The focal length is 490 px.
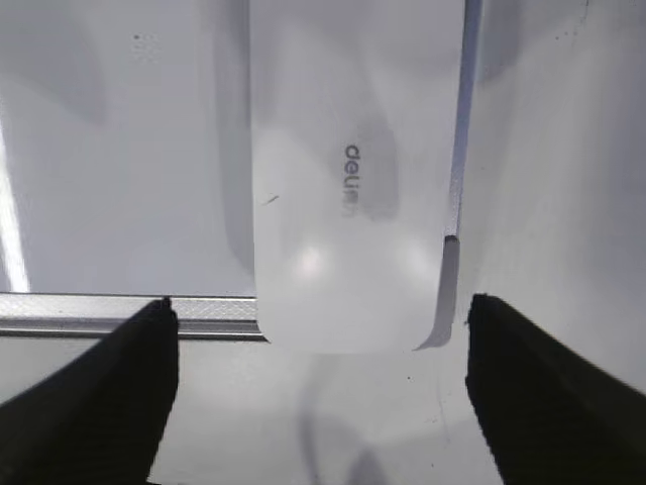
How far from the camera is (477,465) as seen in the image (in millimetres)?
240

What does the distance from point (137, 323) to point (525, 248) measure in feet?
0.52

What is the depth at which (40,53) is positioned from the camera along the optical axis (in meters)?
0.18

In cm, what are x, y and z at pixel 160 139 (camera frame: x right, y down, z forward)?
(-6.2, -3.2, 18.6)

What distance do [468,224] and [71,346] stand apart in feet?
0.58

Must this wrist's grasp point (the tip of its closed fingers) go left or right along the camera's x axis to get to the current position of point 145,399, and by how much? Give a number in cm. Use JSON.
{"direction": "left", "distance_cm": 3.5}

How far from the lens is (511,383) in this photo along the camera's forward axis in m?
0.10

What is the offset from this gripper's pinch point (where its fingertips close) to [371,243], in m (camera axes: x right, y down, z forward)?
(0.017, -0.019, 0.044)

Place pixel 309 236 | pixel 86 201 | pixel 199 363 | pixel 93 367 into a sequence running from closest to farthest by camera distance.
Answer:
pixel 93 367 → pixel 309 236 → pixel 86 201 → pixel 199 363

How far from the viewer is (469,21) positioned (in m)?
0.17

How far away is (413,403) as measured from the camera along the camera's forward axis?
0.23 m

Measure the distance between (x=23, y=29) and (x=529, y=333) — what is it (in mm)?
188

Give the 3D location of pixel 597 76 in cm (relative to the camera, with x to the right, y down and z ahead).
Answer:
(10.0, -5.4, 18.4)

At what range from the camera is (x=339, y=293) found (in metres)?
0.17

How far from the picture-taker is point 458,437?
0.769ft

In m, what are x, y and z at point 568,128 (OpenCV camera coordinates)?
(0.092, -0.036, 0.189)

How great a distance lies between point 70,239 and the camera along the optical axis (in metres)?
0.20

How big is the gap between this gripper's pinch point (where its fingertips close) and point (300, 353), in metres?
0.10

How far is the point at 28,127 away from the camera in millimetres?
185

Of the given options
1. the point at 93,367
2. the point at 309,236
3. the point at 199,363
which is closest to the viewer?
the point at 93,367

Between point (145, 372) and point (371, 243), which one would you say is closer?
point (145, 372)

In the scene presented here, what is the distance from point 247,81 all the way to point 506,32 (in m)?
0.09

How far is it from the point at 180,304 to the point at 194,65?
0.09 m

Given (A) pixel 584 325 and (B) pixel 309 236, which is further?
(A) pixel 584 325

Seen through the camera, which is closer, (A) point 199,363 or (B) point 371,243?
(B) point 371,243

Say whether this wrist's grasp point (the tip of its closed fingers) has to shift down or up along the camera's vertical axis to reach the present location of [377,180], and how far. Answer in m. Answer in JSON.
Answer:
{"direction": "up", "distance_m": 0.039}
